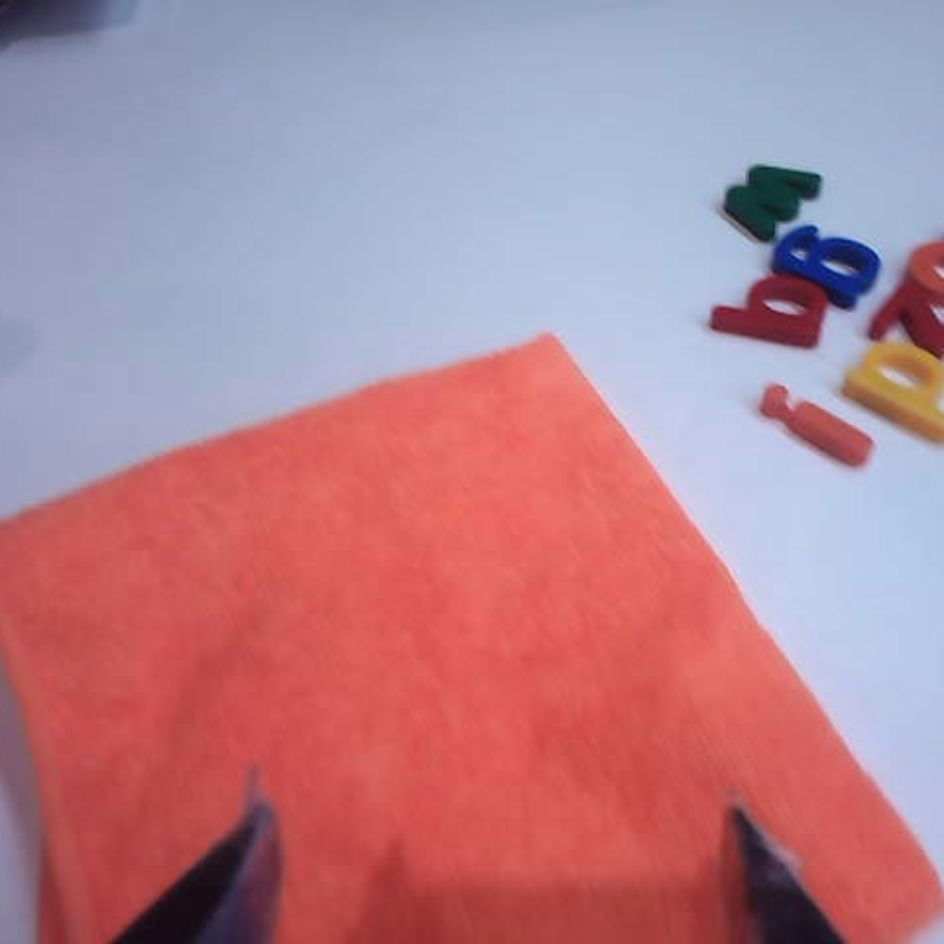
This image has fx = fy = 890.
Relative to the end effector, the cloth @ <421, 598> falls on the left.
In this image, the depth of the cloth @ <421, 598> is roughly 19 cm.
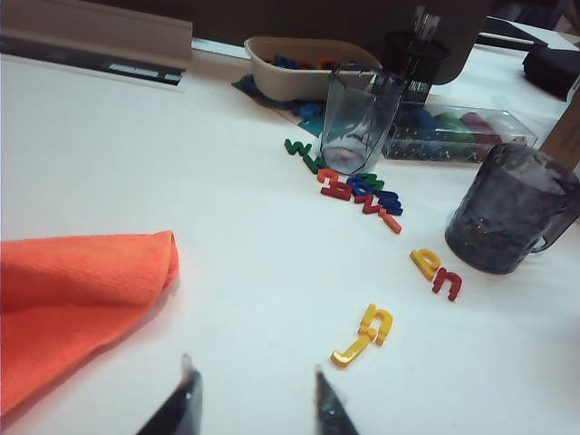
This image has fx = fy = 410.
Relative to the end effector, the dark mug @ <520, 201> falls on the right.
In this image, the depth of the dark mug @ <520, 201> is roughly 33 cm.
